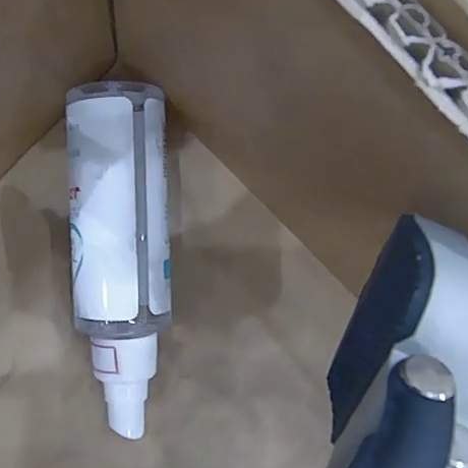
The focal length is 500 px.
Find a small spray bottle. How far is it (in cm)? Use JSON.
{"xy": [118, 215], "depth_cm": 17.6}
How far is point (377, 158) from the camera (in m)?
0.11
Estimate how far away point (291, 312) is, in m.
0.22
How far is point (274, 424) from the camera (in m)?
0.22
